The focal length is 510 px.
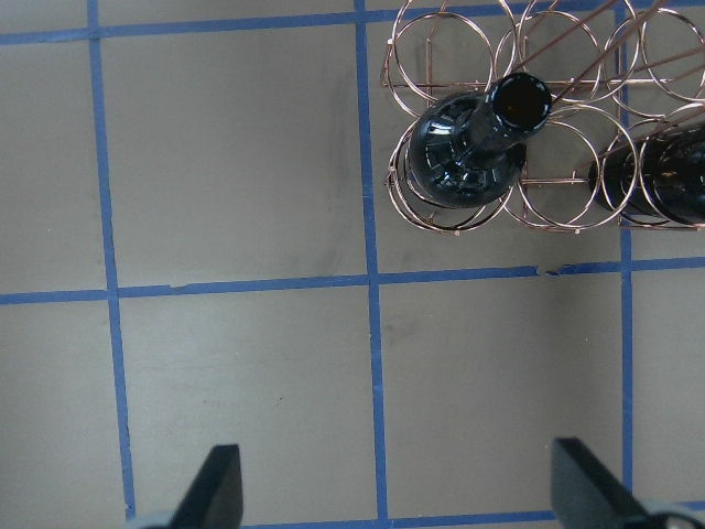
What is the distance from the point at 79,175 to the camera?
469 mm

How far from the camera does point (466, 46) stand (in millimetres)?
462

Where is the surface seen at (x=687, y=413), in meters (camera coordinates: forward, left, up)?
(0.485, -0.315, -0.146)

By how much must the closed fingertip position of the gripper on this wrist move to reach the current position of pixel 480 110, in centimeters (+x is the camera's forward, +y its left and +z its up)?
(7.3, -4.5, 12.9)

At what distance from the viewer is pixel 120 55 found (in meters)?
0.462

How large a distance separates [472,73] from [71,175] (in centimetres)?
38.0

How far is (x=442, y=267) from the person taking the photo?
18.72 inches

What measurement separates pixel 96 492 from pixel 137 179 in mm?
304

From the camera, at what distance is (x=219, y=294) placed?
1.566 feet

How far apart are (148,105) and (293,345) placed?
0.258 meters

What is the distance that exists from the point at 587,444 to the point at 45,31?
63.5 centimetres

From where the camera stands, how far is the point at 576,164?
468 millimetres

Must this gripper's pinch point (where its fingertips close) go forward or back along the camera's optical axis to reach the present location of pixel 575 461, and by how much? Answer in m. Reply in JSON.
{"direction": "back", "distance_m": 0.030}

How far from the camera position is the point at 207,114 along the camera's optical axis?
46.5 centimetres

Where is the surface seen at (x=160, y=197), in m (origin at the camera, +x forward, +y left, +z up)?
(0.471, 0.184, 0.059)

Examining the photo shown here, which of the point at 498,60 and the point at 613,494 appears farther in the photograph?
the point at 498,60

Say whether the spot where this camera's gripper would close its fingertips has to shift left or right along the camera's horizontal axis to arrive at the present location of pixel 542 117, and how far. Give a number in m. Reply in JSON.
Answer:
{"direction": "right", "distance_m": 0.068}

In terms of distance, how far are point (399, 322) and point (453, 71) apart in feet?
0.775

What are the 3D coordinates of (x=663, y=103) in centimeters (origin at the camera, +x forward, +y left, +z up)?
(46.7, -28.1, 14.6)

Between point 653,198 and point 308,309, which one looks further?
point 308,309

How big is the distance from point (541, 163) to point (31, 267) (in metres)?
0.484

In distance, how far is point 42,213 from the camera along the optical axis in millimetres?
472

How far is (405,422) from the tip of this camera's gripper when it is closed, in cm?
34.1

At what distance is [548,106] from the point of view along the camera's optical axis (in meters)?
0.219

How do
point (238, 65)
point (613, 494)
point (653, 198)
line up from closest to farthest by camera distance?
point (613, 494), point (653, 198), point (238, 65)

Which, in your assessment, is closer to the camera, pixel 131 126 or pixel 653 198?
pixel 653 198

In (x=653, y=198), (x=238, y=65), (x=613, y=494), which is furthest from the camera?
(x=238, y=65)
